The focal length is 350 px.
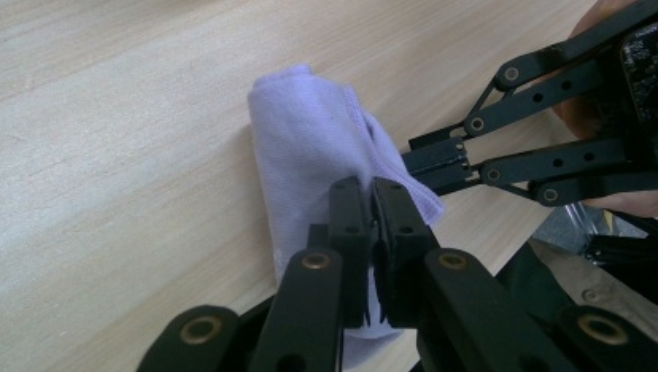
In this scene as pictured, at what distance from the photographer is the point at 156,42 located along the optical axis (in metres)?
0.134

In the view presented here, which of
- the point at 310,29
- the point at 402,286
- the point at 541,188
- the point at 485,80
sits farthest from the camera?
the point at 485,80

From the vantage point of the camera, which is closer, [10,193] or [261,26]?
[10,193]

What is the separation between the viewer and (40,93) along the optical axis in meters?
0.119

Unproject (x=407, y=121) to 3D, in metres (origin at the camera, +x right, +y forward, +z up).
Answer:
(0.042, 0.183, 0.034)

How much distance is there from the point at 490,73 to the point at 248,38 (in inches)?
5.77

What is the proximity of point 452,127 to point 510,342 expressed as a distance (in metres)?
0.113

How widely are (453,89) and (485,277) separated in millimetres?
156

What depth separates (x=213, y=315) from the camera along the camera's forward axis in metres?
0.060

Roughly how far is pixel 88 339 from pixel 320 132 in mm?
113

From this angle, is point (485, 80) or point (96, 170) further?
point (485, 80)

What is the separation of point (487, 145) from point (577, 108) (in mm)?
57

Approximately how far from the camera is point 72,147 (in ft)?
0.402

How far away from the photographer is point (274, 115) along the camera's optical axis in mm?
95

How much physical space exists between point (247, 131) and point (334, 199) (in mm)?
74

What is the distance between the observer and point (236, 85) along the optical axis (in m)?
0.147

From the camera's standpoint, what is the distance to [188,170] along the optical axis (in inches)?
5.45

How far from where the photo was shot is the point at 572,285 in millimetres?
318

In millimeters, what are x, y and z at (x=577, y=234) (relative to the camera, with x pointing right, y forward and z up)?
(941, 1286, -183)

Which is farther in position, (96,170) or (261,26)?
(261,26)

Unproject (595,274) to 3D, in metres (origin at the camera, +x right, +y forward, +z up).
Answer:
(0.256, 0.326, -0.085)

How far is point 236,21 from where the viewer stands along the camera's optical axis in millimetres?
147

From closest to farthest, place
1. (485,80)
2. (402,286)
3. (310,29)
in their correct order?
1. (402,286)
2. (310,29)
3. (485,80)
